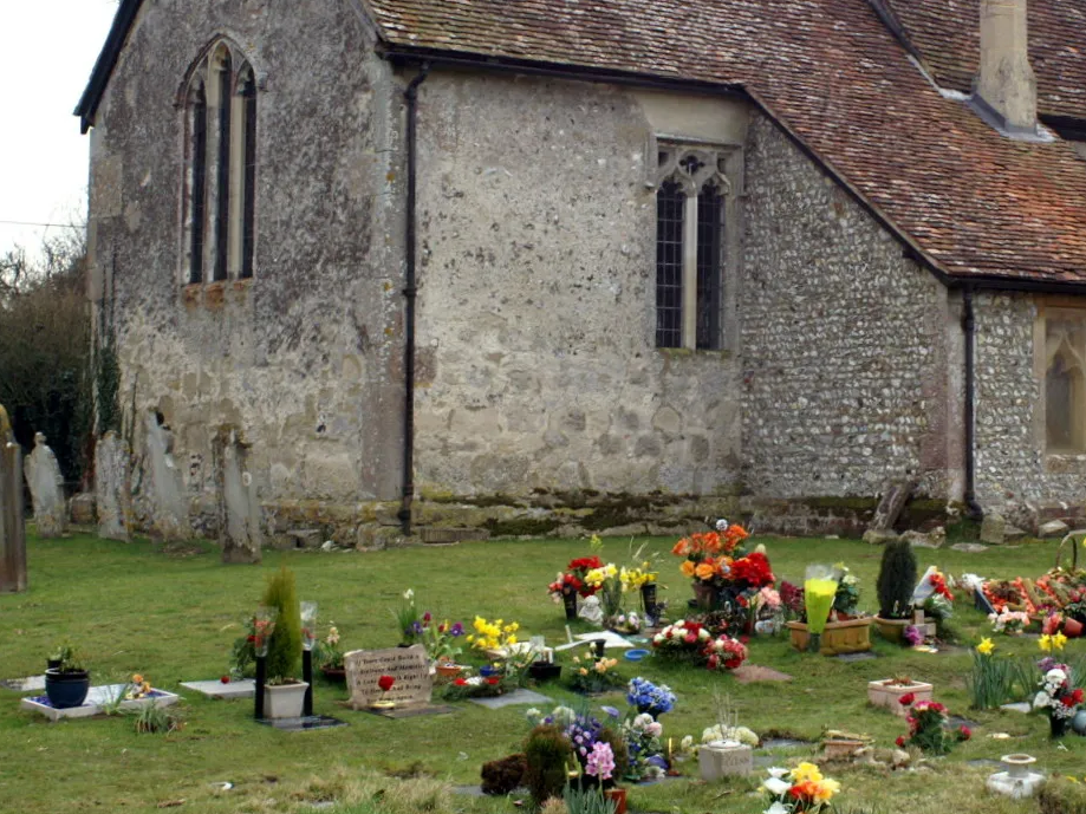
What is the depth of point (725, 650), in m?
12.727
